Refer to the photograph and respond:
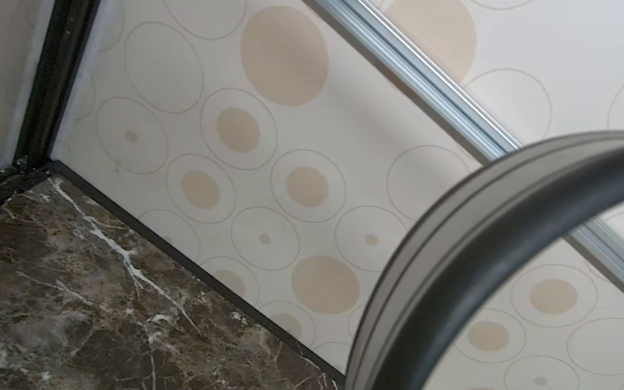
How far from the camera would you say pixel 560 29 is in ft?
1.231

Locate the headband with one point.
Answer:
[372,327]

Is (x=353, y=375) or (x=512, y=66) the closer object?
(x=353, y=375)

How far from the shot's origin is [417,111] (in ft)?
1.503

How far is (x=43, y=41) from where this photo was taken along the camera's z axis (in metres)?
0.510

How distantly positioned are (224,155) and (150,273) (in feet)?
0.599

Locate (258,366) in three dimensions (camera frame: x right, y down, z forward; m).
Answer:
(-0.072, 0.225, 0.586)

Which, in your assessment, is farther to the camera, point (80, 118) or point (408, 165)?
point (80, 118)

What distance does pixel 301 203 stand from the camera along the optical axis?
0.563 meters

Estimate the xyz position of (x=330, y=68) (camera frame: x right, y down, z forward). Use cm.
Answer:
(2.4, -13.5, 46.4)

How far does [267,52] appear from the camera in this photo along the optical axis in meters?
0.478

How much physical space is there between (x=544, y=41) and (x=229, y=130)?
0.375 metres

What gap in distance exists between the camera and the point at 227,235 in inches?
24.50

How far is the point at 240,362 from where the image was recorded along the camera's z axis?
57.5 cm

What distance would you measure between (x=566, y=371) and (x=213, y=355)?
504 millimetres

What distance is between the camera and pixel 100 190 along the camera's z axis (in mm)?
642

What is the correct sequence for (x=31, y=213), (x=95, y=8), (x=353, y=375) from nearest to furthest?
(x=353, y=375), (x=95, y=8), (x=31, y=213)

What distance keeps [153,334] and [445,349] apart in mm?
538
